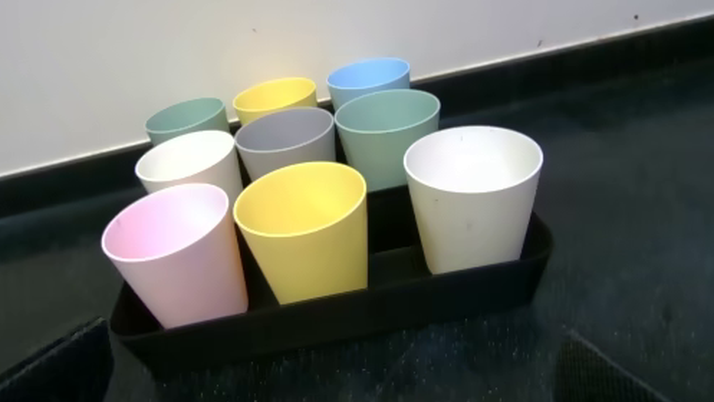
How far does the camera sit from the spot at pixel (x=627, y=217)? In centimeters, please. 34.9cm
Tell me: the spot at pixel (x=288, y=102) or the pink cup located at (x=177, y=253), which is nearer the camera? The pink cup located at (x=177, y=253)
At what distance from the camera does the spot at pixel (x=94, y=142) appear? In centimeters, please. 49.5cm
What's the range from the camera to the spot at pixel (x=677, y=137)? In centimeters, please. 42.8cm
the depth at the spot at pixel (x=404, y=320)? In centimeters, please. 28.3cm
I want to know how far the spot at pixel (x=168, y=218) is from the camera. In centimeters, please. 29.3cm
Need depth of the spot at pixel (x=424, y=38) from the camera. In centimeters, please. 50.0cm
